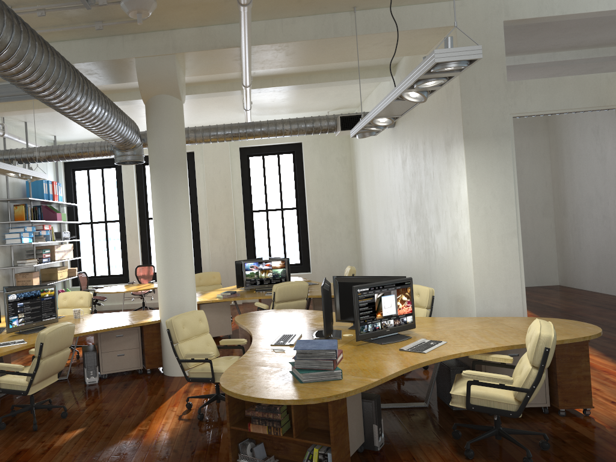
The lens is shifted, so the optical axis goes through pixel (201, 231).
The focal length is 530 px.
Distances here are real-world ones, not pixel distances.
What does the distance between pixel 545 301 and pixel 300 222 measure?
216 inches

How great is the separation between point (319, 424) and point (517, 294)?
3.83 m

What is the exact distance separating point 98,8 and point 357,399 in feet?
15.8

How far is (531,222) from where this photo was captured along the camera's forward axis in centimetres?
1290

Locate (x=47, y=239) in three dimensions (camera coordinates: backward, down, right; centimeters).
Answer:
(-1204, 18, -348)

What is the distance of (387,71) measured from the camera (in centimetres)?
907

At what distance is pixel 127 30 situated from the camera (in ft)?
21.8

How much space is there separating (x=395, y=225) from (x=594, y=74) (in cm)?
396

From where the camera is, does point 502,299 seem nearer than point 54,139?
Yes

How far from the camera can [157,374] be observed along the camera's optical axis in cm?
719

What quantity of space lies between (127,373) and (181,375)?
32.4 inches

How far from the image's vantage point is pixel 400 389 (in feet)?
19.2

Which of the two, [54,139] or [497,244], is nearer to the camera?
[497,244]

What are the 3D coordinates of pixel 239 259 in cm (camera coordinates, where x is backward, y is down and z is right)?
(-1355, 73, 97)

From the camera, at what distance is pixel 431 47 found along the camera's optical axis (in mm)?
7154

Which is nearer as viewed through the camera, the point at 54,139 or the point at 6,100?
the point at 6,100

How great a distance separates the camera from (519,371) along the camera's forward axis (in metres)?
4.07

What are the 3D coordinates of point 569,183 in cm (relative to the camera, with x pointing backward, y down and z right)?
(-1214, -107, 839)

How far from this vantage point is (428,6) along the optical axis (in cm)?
642

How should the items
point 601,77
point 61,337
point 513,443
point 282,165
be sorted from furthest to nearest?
point 282,165, point 601,77, point 61,337, point 513,443

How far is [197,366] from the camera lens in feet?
18.2

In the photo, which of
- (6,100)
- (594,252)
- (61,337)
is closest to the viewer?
(61,337)

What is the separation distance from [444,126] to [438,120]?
235mm
